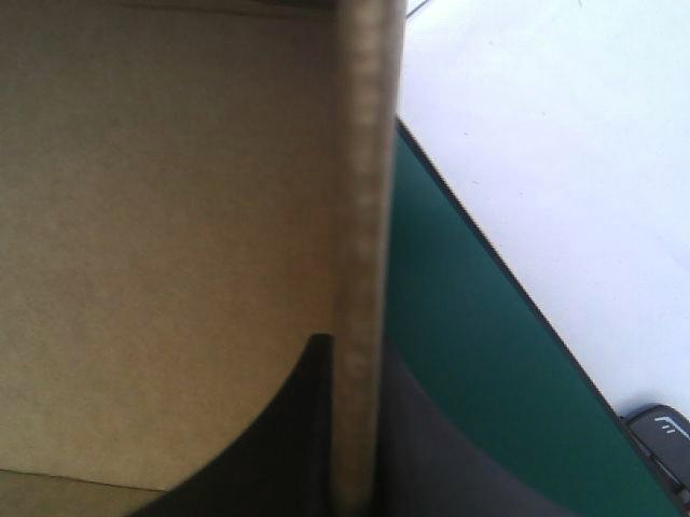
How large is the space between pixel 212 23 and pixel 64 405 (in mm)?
144

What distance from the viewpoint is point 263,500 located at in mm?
61

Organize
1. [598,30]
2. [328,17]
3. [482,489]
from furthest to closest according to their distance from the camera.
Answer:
1. [598,30]
2. [328,17]
3. [482,489]

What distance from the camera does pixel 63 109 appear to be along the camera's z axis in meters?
0.17

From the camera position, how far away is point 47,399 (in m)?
0.20

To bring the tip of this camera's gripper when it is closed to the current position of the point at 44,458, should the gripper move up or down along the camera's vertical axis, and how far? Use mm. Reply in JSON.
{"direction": "down", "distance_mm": 51}

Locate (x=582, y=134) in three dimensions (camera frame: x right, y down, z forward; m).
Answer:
(0.094, -0.039, 0.210)

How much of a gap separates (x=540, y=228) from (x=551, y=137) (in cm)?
3.7

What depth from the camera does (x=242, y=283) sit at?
0.566ft

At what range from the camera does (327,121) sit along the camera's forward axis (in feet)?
0.52

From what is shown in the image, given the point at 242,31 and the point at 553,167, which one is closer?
the point at 242,31

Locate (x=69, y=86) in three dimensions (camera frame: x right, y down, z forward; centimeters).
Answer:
(-8.5, -4.6, 16.7)

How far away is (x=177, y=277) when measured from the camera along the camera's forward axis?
0.578 feet

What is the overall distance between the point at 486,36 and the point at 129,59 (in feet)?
0.42

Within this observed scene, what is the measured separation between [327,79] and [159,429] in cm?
13.3

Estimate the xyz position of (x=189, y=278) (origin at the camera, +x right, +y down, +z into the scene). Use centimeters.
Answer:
(-5.1, 1.5, 17.6)

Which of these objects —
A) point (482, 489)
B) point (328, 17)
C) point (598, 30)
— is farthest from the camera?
point (598, 30)

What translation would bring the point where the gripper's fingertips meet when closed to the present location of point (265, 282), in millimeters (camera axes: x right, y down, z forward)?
(-26, -16, 49)

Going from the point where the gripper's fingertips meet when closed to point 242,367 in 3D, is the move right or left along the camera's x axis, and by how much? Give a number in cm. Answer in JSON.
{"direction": "left", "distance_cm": 3.5}

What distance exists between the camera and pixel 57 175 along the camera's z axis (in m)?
0.18

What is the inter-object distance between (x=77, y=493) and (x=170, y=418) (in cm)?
4.7

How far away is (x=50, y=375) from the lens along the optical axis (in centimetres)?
19.3

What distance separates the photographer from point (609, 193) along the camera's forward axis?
21.4 centimetres

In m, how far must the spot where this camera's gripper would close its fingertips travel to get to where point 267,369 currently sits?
0.06

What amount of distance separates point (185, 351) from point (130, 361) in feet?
0.07

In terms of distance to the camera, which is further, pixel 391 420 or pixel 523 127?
pixel 523 127

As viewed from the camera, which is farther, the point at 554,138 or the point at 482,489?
the point at 554,138
